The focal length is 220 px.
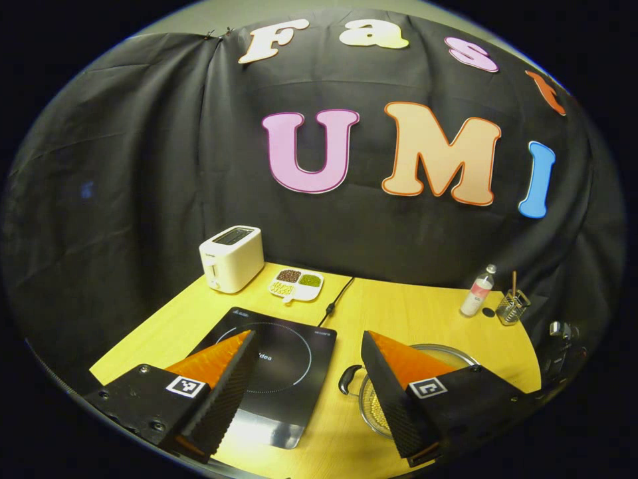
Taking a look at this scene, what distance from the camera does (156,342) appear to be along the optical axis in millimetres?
345

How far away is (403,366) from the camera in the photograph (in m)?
0.09

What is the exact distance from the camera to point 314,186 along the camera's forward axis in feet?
1.96

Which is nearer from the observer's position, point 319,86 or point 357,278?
point 319,86

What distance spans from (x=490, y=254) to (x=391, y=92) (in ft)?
2.05

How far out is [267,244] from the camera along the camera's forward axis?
2.387ft

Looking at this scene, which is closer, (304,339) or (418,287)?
(304,339)

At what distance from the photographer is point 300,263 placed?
72.2cm

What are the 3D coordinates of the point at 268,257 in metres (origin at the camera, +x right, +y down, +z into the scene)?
(-0.181, 0.072, 0.746)

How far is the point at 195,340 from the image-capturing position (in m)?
0.39

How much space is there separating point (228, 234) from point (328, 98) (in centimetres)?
55.4

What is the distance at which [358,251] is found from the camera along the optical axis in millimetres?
645

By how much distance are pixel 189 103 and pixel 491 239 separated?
1.21m

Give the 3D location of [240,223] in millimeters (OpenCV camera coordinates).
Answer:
(-277, -67, 718)

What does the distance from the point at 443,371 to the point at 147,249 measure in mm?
946

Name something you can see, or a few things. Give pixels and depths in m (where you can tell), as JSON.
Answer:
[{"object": "cooktop", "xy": [285, 352], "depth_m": 0.353}, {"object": "table", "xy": [411, 313], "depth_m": 0.523}, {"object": "pot", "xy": [373, 400]}]

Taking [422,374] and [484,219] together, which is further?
[484,219]

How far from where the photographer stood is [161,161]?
0.58m
